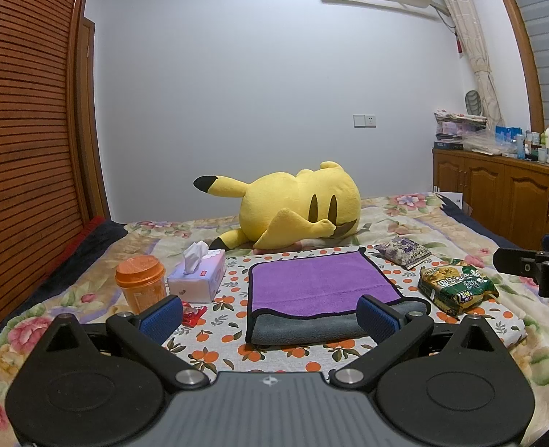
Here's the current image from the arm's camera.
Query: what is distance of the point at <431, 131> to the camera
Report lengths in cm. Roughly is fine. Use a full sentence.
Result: The camera is separated from the point at <431, 131> by 181 cm.
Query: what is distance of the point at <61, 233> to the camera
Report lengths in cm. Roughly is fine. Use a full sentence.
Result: The camera is separated from the point at <61, 233> by 70 cm.
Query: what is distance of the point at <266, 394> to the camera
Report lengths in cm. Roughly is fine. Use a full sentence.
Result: The camera is separated from the point at <266, 394> by 5 cm.
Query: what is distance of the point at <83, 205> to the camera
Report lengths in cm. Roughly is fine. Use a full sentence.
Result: The camera is separated from the point at <83, 205> by 84 cm.
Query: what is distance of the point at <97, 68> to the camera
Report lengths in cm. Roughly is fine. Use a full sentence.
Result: The camera is separated from the point at <97, 68> by 155 cm.
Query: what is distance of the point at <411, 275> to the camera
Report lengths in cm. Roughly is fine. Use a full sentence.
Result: The camera is separated from the point at <411, 275> by 55 cm.
